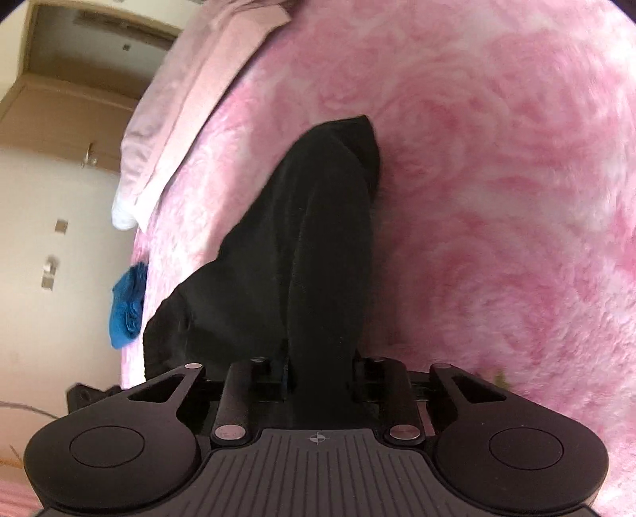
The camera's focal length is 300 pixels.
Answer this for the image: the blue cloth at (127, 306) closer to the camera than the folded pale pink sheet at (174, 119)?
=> no
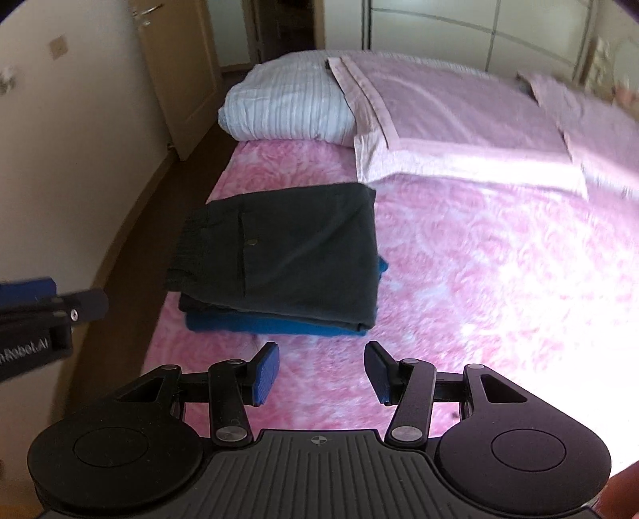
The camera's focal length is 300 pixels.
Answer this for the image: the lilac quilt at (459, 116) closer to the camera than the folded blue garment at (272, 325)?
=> no
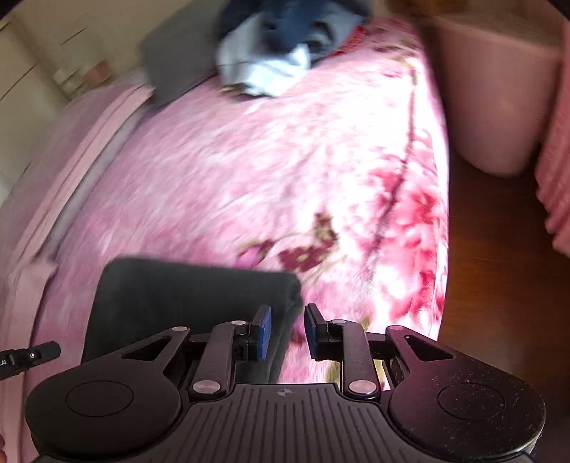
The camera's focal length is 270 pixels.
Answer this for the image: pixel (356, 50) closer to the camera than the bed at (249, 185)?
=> no
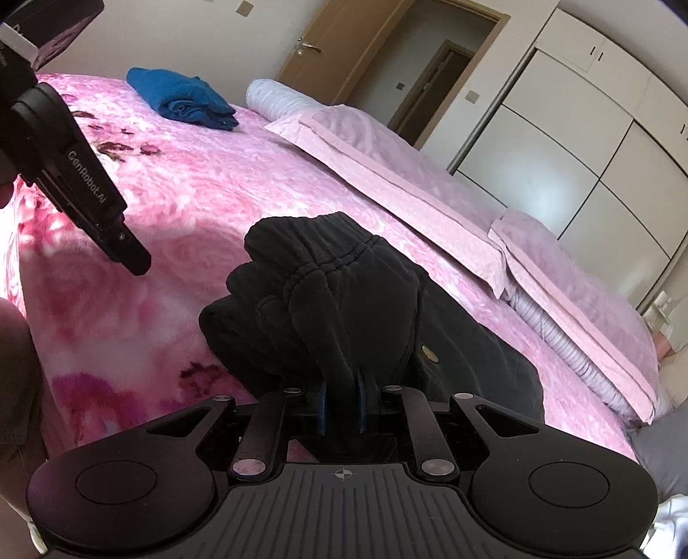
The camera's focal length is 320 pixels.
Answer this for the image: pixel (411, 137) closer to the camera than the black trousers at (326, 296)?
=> no
